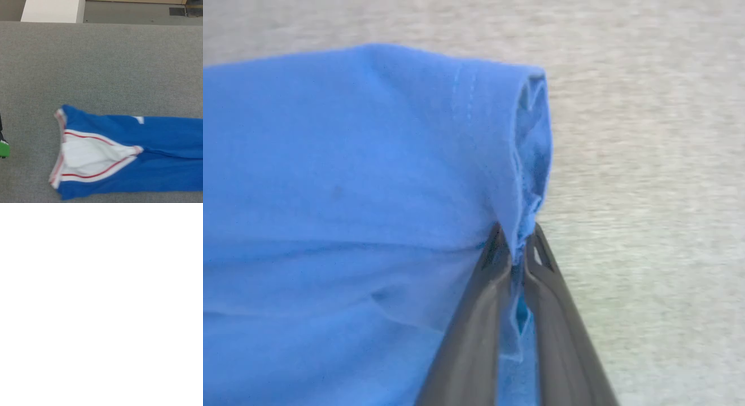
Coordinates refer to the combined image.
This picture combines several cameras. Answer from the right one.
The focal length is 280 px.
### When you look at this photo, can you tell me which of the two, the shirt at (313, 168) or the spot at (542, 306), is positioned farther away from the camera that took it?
The shirt at (313, 168) sits farther back.

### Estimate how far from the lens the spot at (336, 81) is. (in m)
The depth is 0.091 metres.

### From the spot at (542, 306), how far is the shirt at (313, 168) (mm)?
approx 83 millimetres

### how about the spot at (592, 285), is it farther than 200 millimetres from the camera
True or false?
false

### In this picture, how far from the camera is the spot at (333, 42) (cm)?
Depth: 9.8 centimetres.

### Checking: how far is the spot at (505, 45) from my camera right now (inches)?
I'd estimate 3.7 inches.

